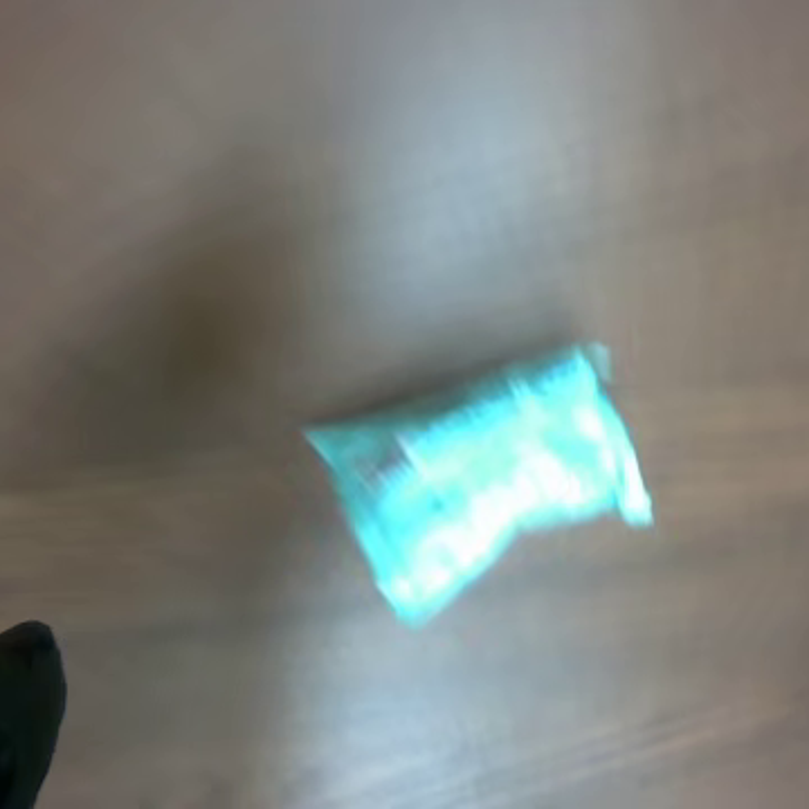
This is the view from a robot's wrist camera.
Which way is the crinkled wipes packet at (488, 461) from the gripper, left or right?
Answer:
Right, I think.
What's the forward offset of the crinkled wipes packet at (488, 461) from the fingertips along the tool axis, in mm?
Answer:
The crinkled wipes packet at (488, 461): 184 mm.
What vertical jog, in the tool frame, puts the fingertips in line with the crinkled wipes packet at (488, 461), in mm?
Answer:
It's 77 mm down.
